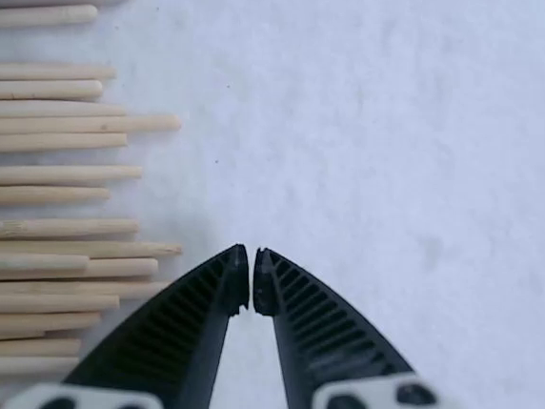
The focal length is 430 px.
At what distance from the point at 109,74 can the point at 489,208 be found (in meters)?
0.159

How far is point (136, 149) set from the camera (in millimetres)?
156

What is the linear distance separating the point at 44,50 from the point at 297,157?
9.7 cm

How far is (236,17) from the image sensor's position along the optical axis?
171mm

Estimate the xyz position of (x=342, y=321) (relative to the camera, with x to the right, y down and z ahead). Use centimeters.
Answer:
(1.6, 2.7, 10.0)

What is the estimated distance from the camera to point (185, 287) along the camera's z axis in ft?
0.372

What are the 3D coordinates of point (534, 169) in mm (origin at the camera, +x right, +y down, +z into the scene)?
(116, -16, 189)

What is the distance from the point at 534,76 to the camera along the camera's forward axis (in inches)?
7.78

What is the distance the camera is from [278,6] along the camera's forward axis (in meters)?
0.175

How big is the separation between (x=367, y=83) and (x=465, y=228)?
72 mm

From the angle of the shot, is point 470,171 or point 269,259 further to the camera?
point 470,171

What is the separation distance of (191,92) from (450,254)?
0.396 feet

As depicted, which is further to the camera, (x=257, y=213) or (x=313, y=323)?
(x=257, y=213)

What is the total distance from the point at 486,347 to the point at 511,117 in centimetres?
10.0

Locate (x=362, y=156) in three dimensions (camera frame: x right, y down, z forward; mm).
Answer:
(37, -19, 174)

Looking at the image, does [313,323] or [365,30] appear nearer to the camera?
[313,323]

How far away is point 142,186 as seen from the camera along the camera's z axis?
0.508 ft

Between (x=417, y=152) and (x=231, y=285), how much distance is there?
4.03 inches

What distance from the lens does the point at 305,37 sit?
0.574 feet

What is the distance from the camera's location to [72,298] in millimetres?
136

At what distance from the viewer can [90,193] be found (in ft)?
0.490
